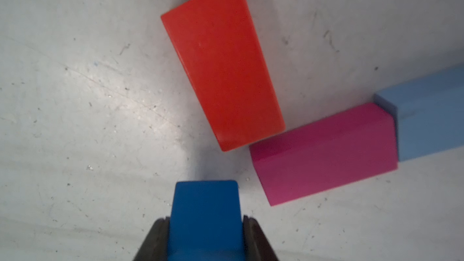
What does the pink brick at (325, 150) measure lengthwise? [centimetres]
I'd guess 5.8 centimetres.
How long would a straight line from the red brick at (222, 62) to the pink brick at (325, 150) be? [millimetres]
Best guess: 57 millimetres.
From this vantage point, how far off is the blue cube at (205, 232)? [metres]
I'd say 0.082 metres.
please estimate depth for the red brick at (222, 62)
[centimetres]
Approximately 8.1 centimetres.
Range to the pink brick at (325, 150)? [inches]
Its depth is about 3.7 inches.
